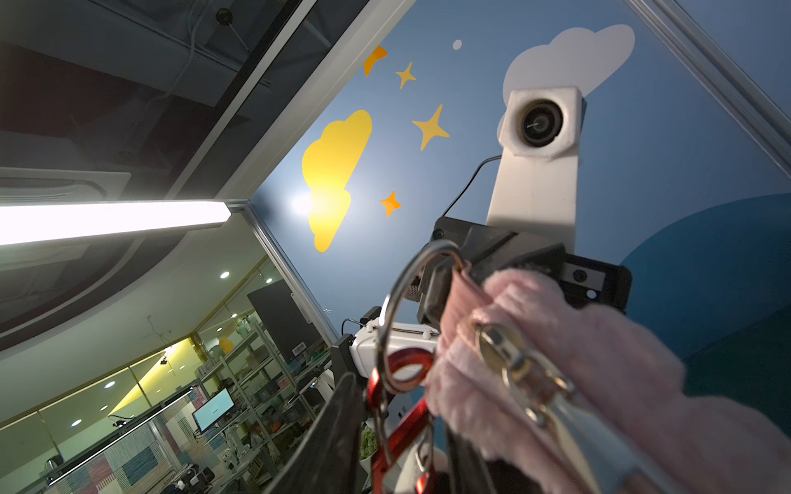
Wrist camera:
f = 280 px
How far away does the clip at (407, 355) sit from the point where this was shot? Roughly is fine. 0.10 metres.
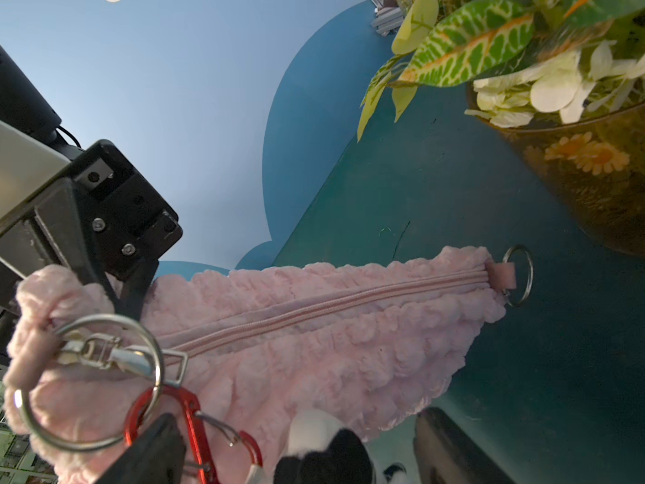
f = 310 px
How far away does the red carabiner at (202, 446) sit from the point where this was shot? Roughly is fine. 0.12 metres.
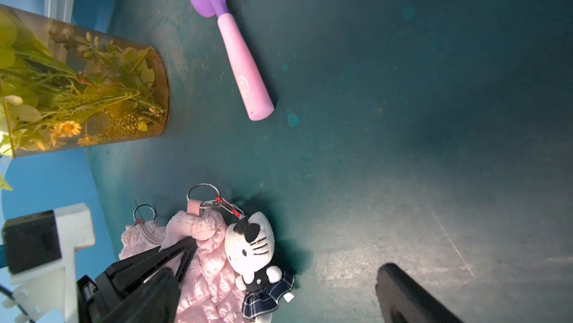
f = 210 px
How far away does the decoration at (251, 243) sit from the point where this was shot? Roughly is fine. 0.21 metres.
